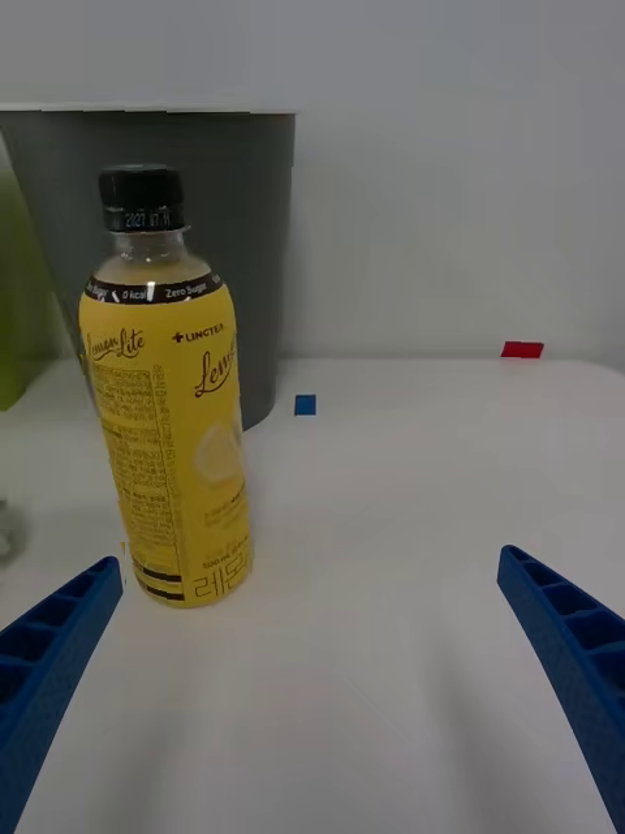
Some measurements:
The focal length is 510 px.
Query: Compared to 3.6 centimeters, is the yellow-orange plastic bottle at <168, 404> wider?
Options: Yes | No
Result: Yes
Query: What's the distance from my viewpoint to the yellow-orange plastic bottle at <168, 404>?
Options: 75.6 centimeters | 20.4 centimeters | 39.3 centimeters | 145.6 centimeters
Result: 20.4 centimeters
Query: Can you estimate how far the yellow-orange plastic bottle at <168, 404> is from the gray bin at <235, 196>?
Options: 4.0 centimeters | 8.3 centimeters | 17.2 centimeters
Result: 17.2 centimeters
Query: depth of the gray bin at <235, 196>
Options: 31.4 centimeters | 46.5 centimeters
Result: 31.4 centimeters
